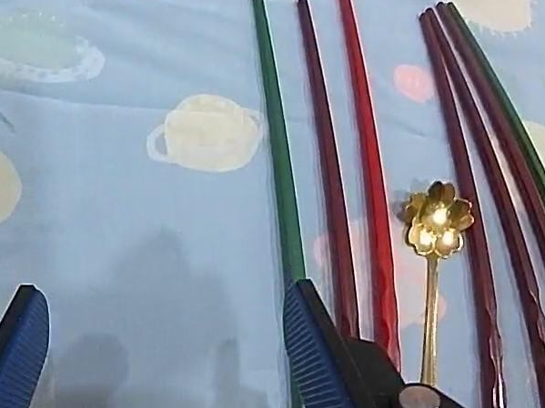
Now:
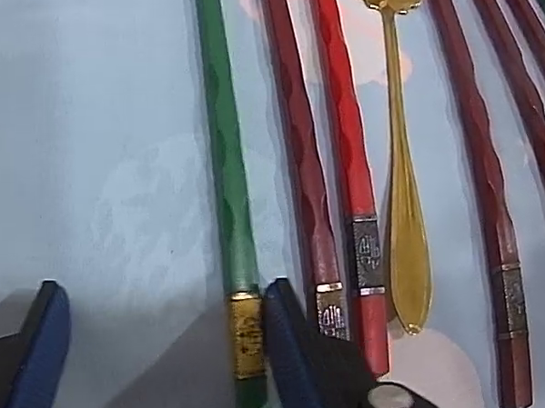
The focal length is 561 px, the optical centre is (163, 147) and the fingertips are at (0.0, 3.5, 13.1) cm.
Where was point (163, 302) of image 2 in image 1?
out of view
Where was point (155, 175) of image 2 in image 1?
[235, 403]
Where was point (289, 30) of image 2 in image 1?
[351, 276]
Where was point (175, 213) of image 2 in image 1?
out of view
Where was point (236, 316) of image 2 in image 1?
out of view
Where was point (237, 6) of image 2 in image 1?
[310, 255]
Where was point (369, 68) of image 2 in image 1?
[412, 311]
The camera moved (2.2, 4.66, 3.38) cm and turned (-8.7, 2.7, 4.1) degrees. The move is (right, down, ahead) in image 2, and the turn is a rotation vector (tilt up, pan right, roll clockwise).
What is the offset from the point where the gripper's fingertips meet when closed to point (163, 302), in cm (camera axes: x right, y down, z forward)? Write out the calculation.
Match in image 1: out of view, so can't triangulate
Depth by eye ≈ 12.7 cm
Right of the camera = (x - centre x) · depth / focal length = (163 - 163) · 12.7 / 561 = 0.0 cm
Down from the camera = (y - centre y) · depth / focal length = (302 - 147) · 12.7 / 561 = 3.5 cm
Offset = (right, down, depth) - fingertips = (0.0, 3.5, 12.7) - (0.0, 3.5, 13.1) = (0.0, 0.0, -0.4) cm
Is that point where the fingertips would close? yes
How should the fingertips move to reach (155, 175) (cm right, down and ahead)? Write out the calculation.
Match in image 1: (235, 403)
Lens distortion: too large to triangulate
Depth by eye ≈ 13.8 cm
Right of the camera = (x - centre x) · depth / focal length = (155 - 163) · 13.8 / 561 = -0.2 cm
Down from the camera = (y - centre y) · depth / focal length = (175 - 147) · 13.8 / 561 = 0.7 cm
Offset = (right, down, depth) - fingertips = (-0.2, 0.7, 13.8) - (0.0, 3.5, 13.1) = (-0.2, -2.8, 0.7) cm
Is that point where the fingertips would close? no
